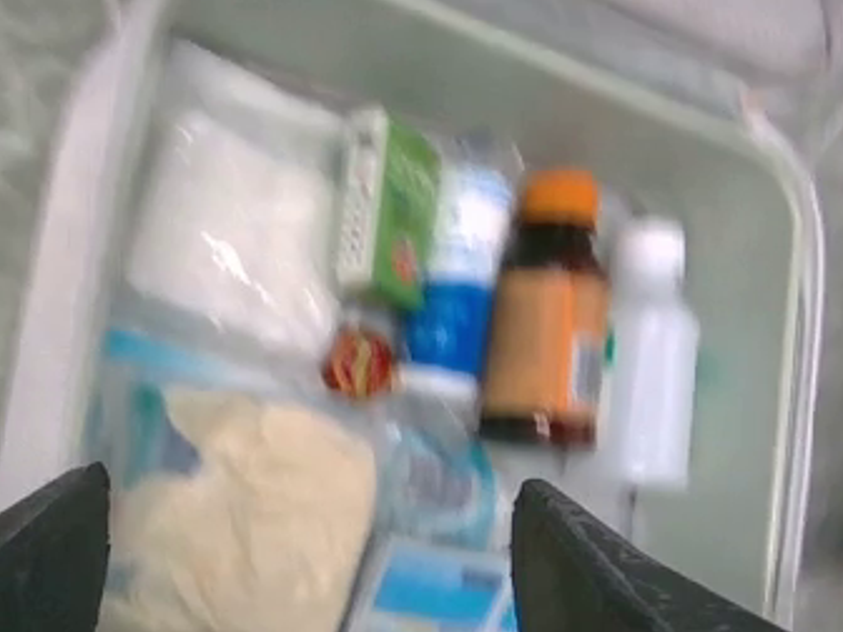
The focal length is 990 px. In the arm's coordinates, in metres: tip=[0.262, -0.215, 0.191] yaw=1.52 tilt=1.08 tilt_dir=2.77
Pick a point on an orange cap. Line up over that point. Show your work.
Orange cap: pixel (560, 194)
Going straight down, the gripper lands at: (42, 486)
Offset right in the image: about 0.170 m
Offset up in the image: about 0.107 m
Image right, in the arm's axes = (cos(yaw), sin(yaw)) = (cos(1.52), sin(1.52)) = (0.051, 0.999)
Image up, in the arm's axes = (-sin(yaw), cos(yaw)) = (-0.999, 0.051)
Move = offset right * image right + offset up * image up = 0.170 * (0.051, 0.999) + 0.107 * (-0.999, 0.051) = (-0.098, 0.175) m
Target = tip + move = (0.262, -0.215) + (-0.098, 0.175) = (0.164, -0.040) m
Length of the move = sqrt((-0.098)^2 + 0.175^2) = 0.201 m
Lined up before moving (within 0.02 m)? 0.201 >= 0.02, so no
